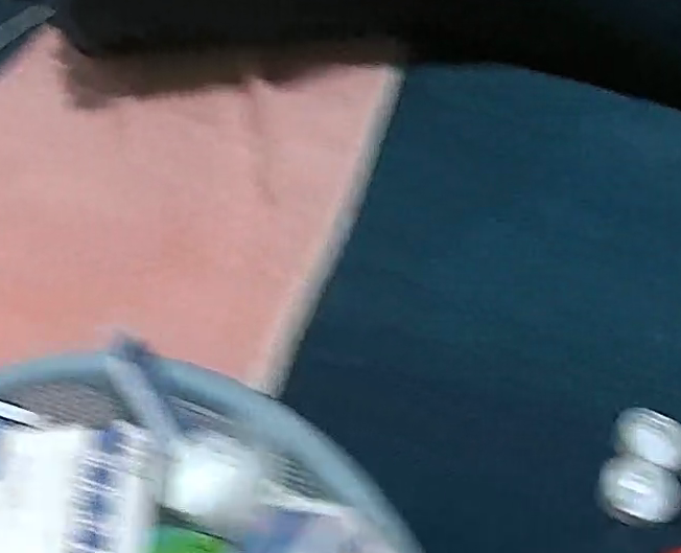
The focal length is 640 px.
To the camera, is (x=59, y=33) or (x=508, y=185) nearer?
(x=508, y=185)

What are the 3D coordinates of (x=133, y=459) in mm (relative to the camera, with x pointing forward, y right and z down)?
(208, -73, 59)

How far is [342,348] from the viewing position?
1.085 feet

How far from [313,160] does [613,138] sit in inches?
9.42

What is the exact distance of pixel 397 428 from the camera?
29.3 cm

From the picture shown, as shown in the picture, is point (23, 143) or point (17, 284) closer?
point (17, 284)

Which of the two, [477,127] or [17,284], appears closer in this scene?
[17,284]

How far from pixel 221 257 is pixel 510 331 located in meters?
0.175

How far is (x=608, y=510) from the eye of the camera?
253 mm

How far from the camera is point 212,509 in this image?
0.610 ft

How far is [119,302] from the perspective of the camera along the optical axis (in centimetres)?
36.0

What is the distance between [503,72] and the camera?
22.18 inches

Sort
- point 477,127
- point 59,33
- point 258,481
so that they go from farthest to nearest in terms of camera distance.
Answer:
1. point 59,33
2. point 477,127
3. point 258,481

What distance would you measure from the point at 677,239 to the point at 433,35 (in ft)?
0.994

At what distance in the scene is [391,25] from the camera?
0.556 m

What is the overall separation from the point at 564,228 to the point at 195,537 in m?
0.310

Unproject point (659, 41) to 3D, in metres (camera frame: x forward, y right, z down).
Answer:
(0.486, 0.261, -0.219)

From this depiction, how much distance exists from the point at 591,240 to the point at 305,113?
0.246 metres

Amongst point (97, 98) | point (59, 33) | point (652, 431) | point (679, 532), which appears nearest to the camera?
point (679, 532)

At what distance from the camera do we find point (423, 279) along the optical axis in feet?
1.211

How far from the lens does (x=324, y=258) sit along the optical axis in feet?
1.261

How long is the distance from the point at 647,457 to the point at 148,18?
48.2cm

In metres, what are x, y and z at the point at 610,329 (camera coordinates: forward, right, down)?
(0.335, 0.150, 0.026)
